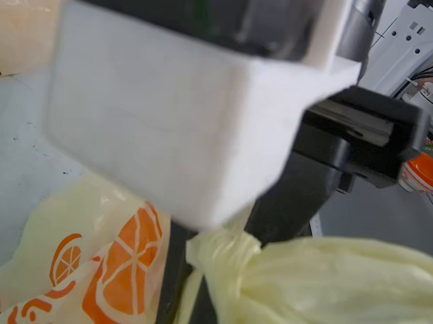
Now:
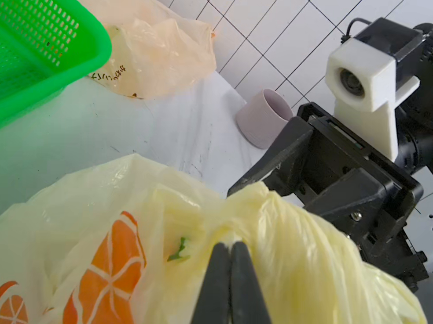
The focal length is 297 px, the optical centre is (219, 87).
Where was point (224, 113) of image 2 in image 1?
hidden
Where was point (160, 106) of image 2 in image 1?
[42, 75]
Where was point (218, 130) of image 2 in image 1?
hidden
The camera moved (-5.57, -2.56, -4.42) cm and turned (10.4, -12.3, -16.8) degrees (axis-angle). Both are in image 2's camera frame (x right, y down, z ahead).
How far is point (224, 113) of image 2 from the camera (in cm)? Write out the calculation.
Match in image 1: hidden, so can't triangulate
Depth by eye ≈ 64.2 cm
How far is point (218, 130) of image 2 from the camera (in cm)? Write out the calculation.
Match in image 1: hidden, so can't triangulate
Depth by eye ≈ 58.8 cm
